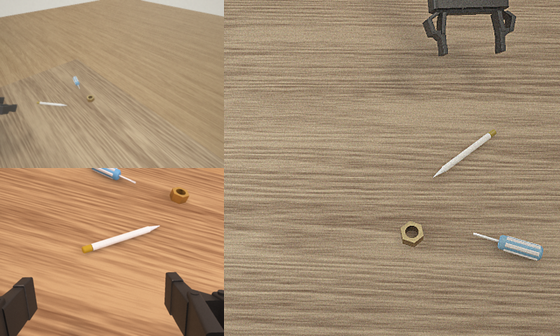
[INFO] distance from the nut seen at (179, 197) to the pen seen at (117, 239) (millimeters): 178
[INFO] the pen seen at (117, 239) depth from viewpoint (millimeters): 289
[INFO] the screwdriver seen at (111, 173) to the surface at (88, 272) dist (millimeters): 235
[INFO] the nut seen at (179, 197) observed depth (millimeters): 377
